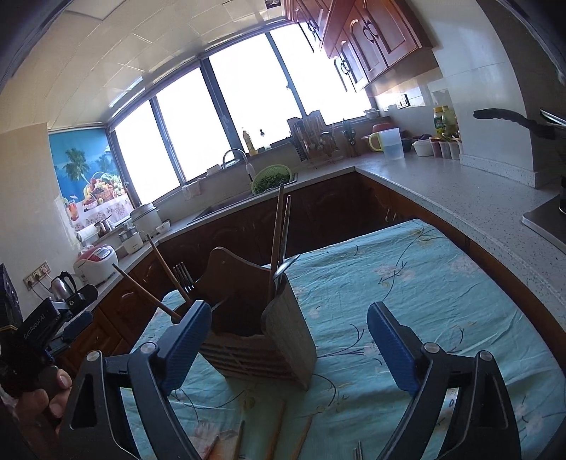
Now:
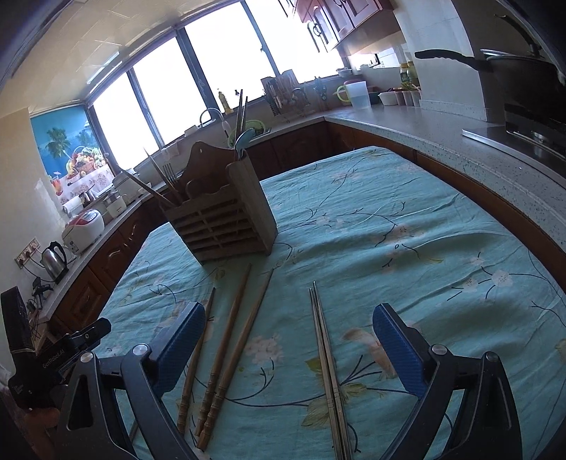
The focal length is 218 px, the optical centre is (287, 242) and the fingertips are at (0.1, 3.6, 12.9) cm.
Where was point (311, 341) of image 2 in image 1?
out of view
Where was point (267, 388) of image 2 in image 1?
out of view
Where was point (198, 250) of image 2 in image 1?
[221, 368]
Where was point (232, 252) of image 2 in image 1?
[263, 380]
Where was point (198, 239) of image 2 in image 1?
[222, 362]
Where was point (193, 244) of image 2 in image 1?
[215, 363]
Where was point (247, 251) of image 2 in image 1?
[280, 382]
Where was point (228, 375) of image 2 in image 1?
out of view
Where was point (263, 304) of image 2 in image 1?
[301, 456]
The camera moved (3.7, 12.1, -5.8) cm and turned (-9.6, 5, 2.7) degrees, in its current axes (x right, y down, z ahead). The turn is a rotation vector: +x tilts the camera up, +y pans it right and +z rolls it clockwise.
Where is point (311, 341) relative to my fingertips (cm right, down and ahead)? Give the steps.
Match in image 1: out of view, so can't triangulate
Depth: about 17.7 cm
Right of the camera: about 2.1 cm
Down from the camera: about 8.7 cm
From the fingertips = (right, down, depth) - fingertips = (2.1, 8.7, 17.7) - (0.1, 3.6, 12.9) = (2.0, 5.1, 4.8) cm
Between the fingers? no
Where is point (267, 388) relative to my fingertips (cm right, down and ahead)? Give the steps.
Match in image 1: out of view, so can't triangulate
Depth: about 15.3 cm
Right of the camera: about -1.7 cm
Down from the camera: about 12.3 cm
From the fingertips = (right, down, depth) - fingertips = (-1.7, 12.3, 15.3) - (0.1, 3.6, 12.9) = (-1.8, 8.7, 2.4) cm
Between the fingers? no
